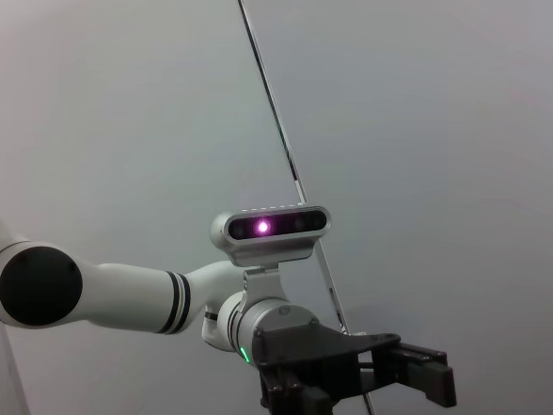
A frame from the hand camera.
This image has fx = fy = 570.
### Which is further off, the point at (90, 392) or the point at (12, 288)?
the point at (90, 392)

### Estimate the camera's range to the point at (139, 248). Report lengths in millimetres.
693 millimeters

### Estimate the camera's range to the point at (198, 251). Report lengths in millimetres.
693 millimeters

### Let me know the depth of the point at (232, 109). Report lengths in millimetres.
706 millimeters

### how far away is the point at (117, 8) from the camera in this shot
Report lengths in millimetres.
719 millimeters

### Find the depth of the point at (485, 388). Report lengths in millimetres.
636 millimeters

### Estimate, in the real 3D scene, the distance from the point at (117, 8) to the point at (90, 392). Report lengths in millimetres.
470 millimeters

